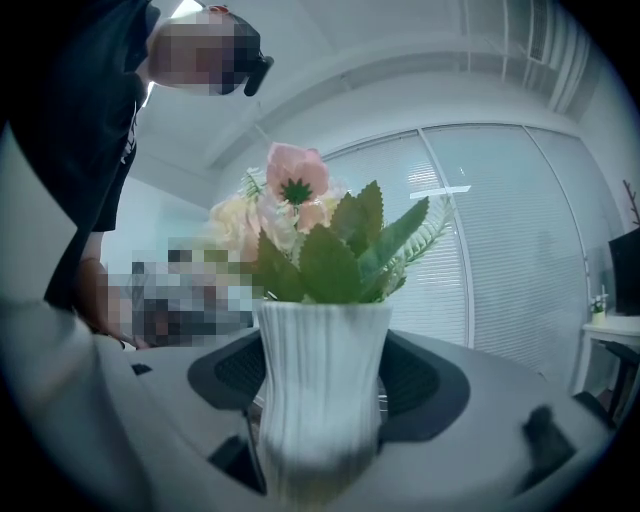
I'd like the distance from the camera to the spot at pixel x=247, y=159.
Approximately 2082 millimeters.

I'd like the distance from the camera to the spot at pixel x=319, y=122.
Approximately 1491 millimeters.

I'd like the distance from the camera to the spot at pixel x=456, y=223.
Approximately 697 millimeters.

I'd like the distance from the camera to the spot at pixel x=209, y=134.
Approximately 1720 millimeters.

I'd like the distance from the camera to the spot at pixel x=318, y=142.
Approximately 1407 millimeters.

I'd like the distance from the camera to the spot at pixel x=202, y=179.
Approximately 2281 millimeters.

